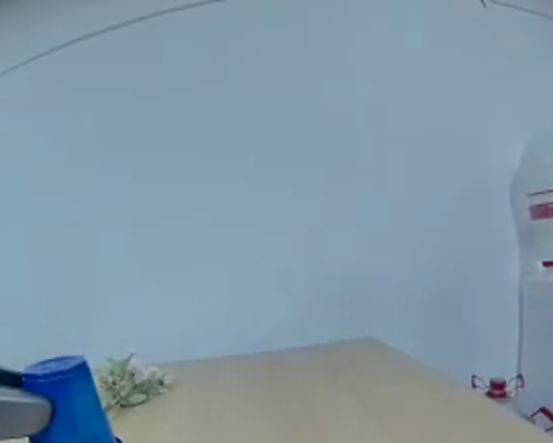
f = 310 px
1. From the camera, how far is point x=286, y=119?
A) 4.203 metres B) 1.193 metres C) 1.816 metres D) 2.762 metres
B
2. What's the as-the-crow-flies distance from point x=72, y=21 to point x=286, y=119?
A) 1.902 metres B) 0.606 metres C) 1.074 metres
C
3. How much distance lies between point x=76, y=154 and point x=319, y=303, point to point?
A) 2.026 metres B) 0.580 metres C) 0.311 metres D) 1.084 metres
D
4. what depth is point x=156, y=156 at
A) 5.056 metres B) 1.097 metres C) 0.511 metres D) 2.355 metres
B
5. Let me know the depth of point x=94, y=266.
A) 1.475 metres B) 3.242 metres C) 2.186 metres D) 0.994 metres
D
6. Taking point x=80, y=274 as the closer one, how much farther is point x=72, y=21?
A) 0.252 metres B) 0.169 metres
B
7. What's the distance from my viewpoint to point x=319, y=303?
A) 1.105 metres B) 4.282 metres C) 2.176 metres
A
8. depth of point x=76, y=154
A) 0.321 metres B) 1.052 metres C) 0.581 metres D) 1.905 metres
B
